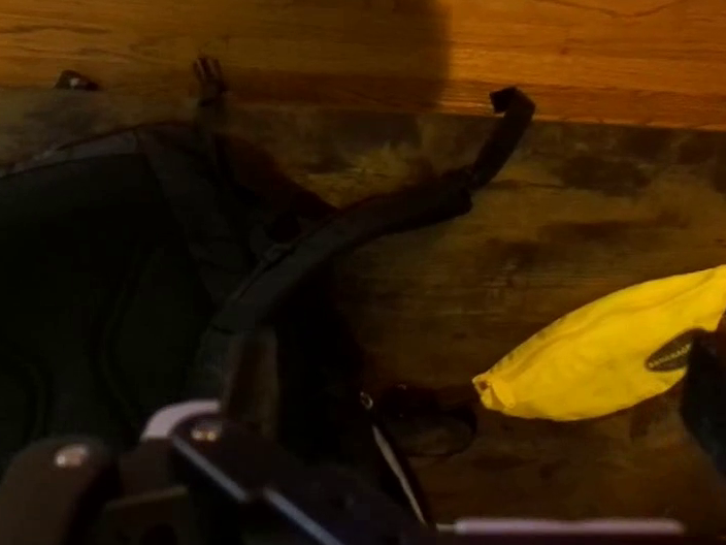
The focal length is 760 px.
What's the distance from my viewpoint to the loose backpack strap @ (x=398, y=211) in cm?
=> 55
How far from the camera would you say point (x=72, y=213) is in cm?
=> 52
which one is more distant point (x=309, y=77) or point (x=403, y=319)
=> point (x=309, y=77)
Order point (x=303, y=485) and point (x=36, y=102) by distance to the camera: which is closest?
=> point (x=303, y=485)
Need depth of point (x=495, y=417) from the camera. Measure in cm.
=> 64
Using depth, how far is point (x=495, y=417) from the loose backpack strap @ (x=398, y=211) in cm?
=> 21
